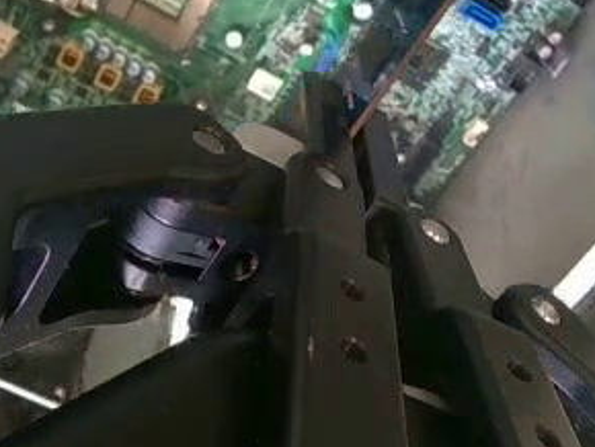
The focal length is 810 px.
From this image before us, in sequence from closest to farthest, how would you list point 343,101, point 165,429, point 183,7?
point 165,429 → point 343,101 → point 183,7

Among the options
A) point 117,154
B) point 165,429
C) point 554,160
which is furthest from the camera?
point 554,160

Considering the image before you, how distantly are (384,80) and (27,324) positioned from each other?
79 millimetres

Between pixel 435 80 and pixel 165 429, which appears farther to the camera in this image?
pixel 435 80

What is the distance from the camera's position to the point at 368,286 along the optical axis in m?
0.095

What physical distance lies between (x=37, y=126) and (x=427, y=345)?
5.3cm

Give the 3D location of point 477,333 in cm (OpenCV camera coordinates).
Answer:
(2.1, 1.2, 9.4)

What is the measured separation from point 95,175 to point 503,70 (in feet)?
0.966

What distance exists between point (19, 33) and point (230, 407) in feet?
1.026

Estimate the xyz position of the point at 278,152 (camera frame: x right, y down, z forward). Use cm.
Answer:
(-0.3, -1.1, 13.0)

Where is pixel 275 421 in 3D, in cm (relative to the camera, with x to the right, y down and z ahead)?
(-0.2, 1.7, 7.3)

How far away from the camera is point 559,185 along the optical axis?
0.308 metres

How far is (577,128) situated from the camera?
31.2 centimetres

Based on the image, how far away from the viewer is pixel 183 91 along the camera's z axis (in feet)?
1.202

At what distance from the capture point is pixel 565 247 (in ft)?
0.941

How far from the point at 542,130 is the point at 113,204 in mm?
271

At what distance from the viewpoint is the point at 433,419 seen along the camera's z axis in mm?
89

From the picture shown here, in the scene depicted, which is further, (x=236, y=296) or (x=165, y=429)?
(x=236, y=296)

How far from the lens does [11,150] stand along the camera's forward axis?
8.8 centimetres

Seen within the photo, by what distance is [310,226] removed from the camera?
0.105 metres

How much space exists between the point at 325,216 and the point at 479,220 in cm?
25.4

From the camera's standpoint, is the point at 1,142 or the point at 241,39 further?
the point at 241,39

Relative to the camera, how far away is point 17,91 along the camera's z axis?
358mm
